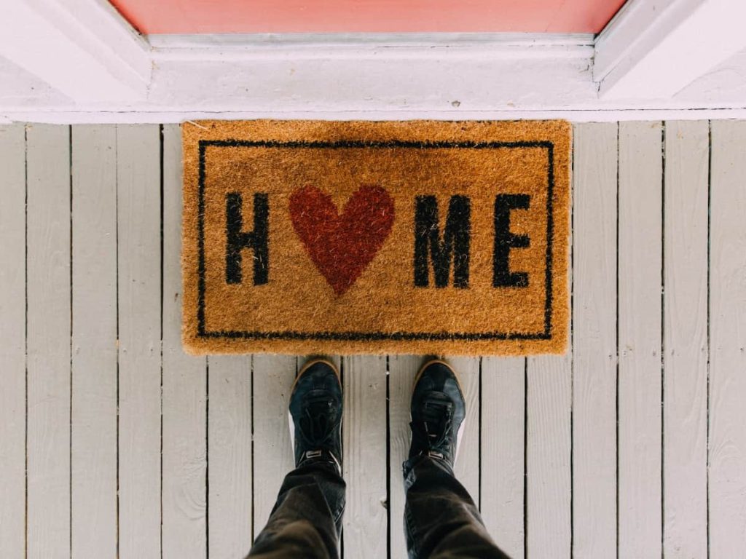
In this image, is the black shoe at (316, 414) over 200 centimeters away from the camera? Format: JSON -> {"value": false}
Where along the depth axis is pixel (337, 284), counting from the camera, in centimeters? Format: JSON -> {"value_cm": 123.0}
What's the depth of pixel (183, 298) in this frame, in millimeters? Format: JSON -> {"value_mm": 1231}
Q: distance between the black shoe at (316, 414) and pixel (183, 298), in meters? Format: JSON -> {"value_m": 0.354}
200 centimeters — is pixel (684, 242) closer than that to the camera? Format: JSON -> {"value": true}
